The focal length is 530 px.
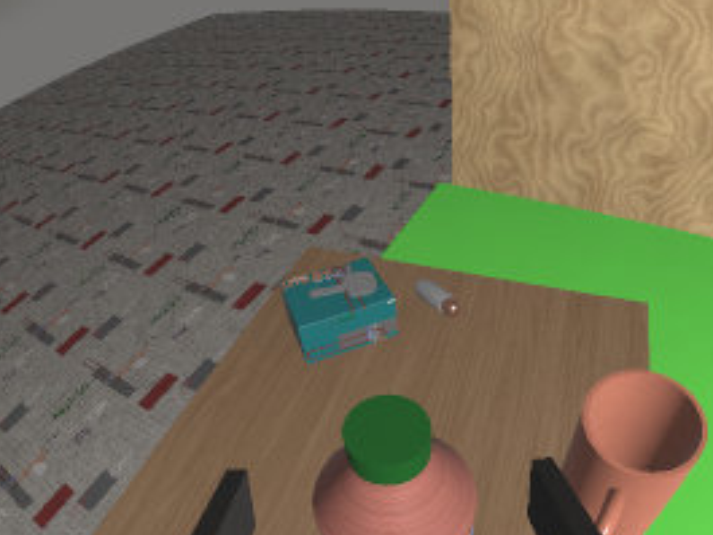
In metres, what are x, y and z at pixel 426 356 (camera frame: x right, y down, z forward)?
(0.054, 0.070, 0.408)

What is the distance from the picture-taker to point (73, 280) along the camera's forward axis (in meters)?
1.58

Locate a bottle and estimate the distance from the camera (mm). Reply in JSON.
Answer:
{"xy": [396, 514], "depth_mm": 173}

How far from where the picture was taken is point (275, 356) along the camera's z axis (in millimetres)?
424

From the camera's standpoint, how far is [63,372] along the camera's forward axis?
4.133 ft

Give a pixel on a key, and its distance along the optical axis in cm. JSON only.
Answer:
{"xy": [351, 286], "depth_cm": 41.5}

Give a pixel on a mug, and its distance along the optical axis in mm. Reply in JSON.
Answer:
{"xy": [641, 439], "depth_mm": 269}

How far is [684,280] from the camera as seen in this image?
0.44 meters

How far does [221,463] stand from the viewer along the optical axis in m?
0.34

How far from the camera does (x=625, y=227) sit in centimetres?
51.5

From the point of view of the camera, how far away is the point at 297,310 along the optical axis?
1.325 feet

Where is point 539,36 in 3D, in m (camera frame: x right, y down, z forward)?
(0.203, -0.259, 0.529)

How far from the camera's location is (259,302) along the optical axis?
1.42m

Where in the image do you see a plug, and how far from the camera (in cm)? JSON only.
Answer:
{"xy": [437, 297], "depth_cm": 43.8}
